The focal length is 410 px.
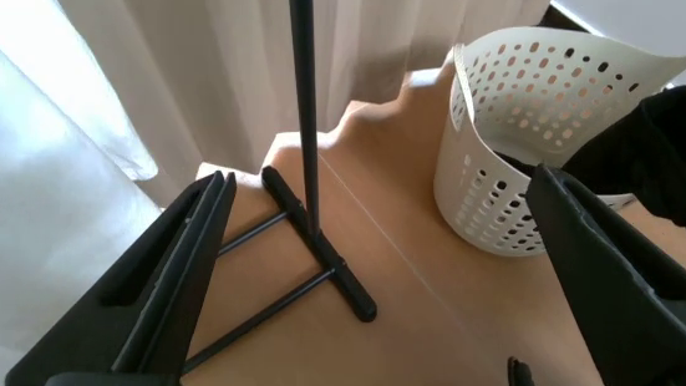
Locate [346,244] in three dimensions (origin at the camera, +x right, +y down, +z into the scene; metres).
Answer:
(0.009, 0.112, 0.889)

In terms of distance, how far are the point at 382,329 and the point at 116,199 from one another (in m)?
0.565

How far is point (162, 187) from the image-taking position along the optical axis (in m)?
0.797

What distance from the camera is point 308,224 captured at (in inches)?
31.67

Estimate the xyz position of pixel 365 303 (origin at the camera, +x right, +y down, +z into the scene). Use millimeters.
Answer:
(45, 216, 795)

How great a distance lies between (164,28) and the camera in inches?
23.80

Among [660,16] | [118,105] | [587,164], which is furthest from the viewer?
[660,16]

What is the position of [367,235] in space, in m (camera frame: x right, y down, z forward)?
(0.056, 0.095, 0.901)

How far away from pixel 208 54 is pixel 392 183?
50.7cm

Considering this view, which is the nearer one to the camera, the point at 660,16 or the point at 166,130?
the point at 166,130

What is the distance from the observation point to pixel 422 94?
1.129 m

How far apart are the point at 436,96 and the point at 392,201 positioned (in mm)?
365

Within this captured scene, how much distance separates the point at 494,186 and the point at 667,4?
76.1 cm

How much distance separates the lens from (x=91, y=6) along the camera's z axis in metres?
0.518

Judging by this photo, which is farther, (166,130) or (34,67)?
(166,130)

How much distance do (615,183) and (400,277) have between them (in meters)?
0.427

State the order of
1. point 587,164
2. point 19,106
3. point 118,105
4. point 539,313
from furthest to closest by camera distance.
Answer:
point 539,313, point 587,164, point 118,105, point 19,106

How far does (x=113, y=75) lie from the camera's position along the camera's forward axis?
22.65 inches

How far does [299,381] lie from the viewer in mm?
749

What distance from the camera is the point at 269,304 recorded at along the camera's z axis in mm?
818

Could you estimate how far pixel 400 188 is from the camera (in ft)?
3.164

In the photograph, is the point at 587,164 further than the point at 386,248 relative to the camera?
No

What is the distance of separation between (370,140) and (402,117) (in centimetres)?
11.7
